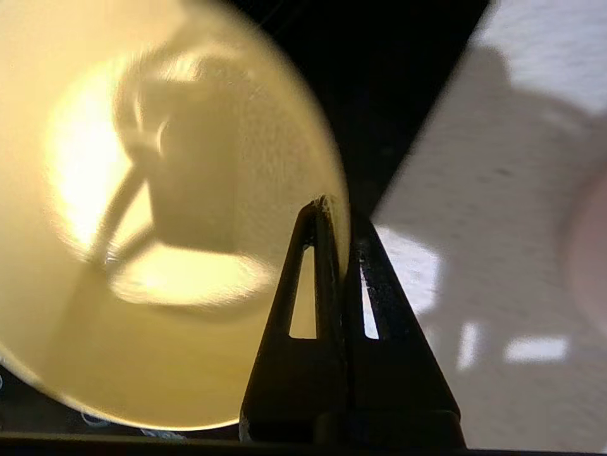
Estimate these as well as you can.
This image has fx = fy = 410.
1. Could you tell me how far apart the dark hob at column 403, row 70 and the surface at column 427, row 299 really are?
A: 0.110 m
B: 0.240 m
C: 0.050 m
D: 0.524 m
A
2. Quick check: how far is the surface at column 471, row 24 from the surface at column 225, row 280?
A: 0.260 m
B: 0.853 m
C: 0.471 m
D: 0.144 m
D
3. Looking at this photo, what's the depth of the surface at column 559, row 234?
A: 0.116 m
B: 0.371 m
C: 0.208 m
C
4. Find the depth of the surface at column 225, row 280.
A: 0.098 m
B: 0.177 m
B
